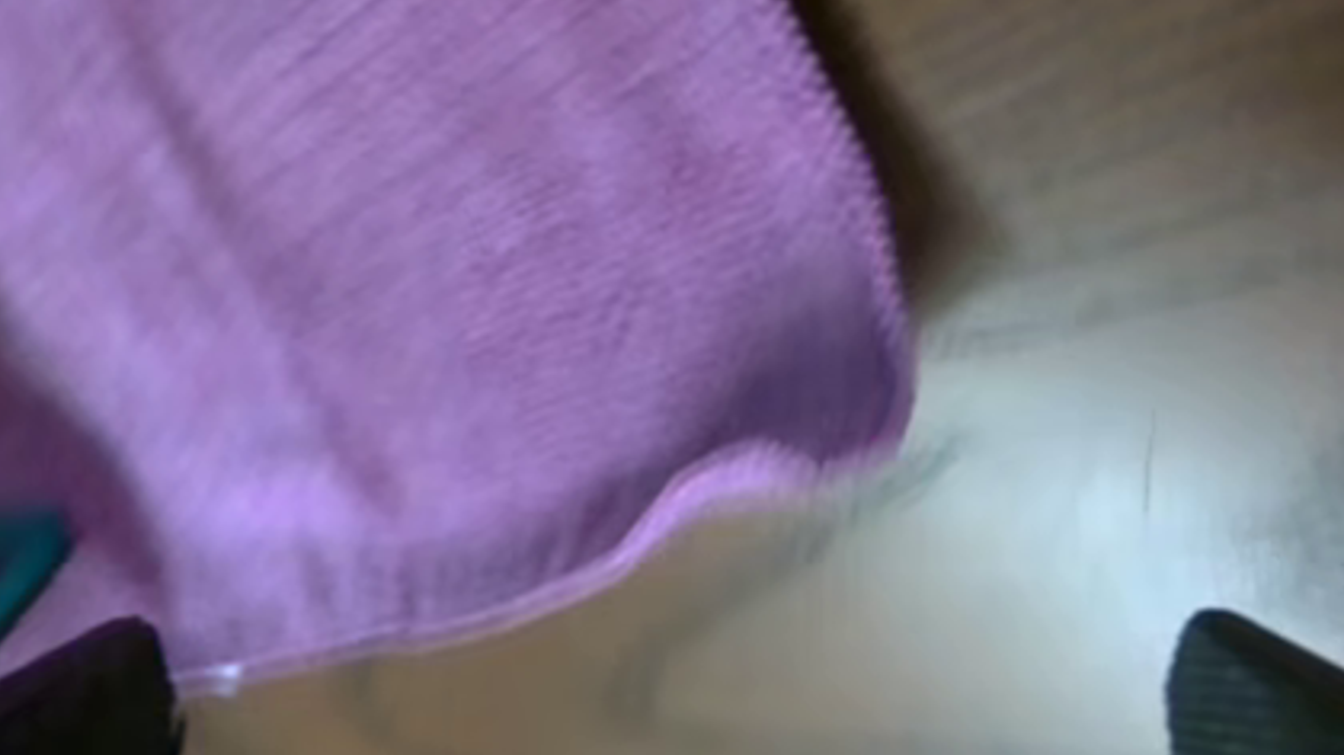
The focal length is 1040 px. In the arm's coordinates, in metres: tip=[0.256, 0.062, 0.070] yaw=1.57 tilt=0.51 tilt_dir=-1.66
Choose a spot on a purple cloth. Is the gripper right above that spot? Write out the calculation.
Purple cloth: pixel (292, 59)
Spot straight below the gripper: (902, 386)
Gap right in the image ≈ -0.128 m
Gap up in the image ≈ 0.038 m
Image right, in the arm's axes = (cos(yaw), sin(yaw)) = (cos(1.57), sin(1.57)) = (0.001, 1.000)
Image up, in the arm's axes = (-sin(yaw), cos(yaw)) = (-1.000, 0.001)
Move = gap right × image right + gap up × image up = -0.128 × (0.001, 1.000) + 0.038 × (-1.000, 0.001) = (-0.038, -0.128) m
Goal = tip + move = (0.256, 0.062) + (-0.038, -0.128) = (0.218, -0.066) m
Distance to move = √((-0.038)² + (-0.128)²) = 0.134 m
Lined up (within 0.02 m)? 0.134 ≥ 0.02, so no
